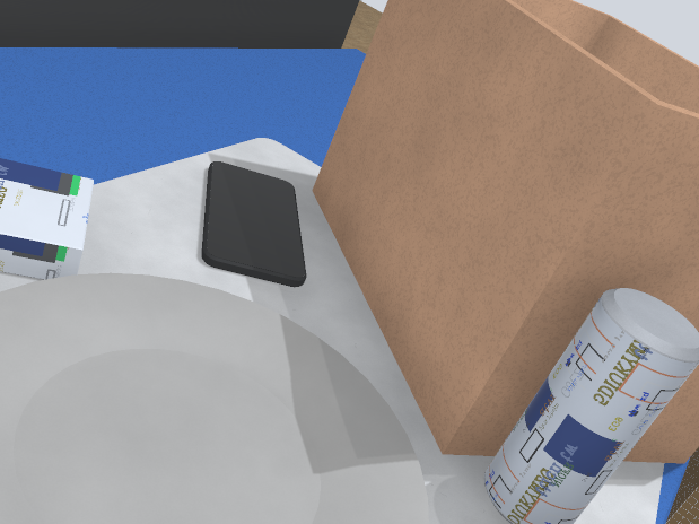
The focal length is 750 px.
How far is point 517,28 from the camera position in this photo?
1.377 feet

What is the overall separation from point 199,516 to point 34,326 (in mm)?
130

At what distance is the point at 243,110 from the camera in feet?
2.477

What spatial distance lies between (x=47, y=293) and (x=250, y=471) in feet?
0.471

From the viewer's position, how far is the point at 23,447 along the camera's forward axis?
1.046 feet

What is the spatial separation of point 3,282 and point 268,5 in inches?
26.33

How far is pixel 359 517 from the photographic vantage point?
34.8 cm

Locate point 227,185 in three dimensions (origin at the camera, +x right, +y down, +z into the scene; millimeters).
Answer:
(-95, -59, 583)

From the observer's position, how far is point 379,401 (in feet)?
1.375

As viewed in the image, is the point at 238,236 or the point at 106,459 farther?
the point at 238,236

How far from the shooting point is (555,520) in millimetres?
386

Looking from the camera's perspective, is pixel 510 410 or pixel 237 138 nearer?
pixel 510 410

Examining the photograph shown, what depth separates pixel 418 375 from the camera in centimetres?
45.9

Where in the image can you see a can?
(592,409)

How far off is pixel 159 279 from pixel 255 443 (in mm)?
121

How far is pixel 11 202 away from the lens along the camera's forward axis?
42.6 cm

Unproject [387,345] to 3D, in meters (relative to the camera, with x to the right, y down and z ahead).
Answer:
(0.026, 0.055, 0.497)

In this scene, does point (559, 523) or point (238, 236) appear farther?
point (238, 236)

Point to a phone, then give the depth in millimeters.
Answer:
(252,226), 545 millimeters
